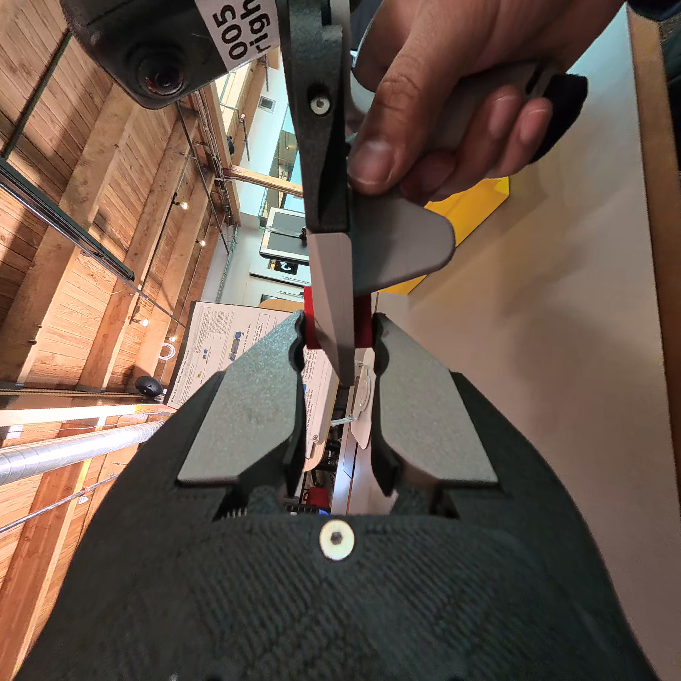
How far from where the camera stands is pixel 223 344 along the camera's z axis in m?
0.69

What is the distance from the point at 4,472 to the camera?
1.94 meters

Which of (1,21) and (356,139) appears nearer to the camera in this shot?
(356,139)

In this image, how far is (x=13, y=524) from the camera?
2.38 metres

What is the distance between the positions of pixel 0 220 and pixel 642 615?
12.610 ft

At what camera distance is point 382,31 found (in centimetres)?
12.0

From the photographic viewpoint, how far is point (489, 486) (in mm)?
62

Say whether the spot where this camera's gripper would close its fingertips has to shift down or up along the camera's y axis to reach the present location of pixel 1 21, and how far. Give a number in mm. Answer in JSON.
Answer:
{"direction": "up", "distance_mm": 2172}

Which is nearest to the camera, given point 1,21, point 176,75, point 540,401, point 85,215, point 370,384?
point 176,75

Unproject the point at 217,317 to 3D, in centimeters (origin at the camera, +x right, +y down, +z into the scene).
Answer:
(-31.1, -5.9, 72.2)

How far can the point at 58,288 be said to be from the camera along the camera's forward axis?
8.888 ft

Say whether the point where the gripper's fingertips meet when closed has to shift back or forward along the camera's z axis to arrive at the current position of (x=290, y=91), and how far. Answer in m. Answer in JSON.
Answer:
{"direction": "back", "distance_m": 0.054}

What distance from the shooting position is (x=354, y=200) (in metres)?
0.11

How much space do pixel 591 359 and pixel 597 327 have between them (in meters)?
0.02

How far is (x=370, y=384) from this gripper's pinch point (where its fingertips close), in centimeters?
52.5

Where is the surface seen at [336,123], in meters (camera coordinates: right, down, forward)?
(-0.001, -0.069, 0.090)

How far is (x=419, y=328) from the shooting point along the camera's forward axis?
47.6 centimetres

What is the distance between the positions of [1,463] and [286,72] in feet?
10.04

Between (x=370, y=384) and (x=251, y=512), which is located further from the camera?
(x=370, y=384)

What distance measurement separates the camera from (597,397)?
18.8 cm

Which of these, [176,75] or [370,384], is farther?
[370,384]

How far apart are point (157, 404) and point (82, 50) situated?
379.0 centimetres

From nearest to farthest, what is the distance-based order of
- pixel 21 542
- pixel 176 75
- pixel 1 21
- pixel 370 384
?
pixel 176 75 → pixel 370 384 → pixel 1 21 → pixel 21 542

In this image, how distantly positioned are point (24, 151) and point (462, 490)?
393.4 centimetres

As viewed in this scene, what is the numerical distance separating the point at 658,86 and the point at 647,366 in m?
0.20

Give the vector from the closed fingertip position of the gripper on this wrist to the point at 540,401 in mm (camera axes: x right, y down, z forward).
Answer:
(160, 63, 76)

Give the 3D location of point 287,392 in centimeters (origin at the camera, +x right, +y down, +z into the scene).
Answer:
(-1.6, 1.6, 8.6)
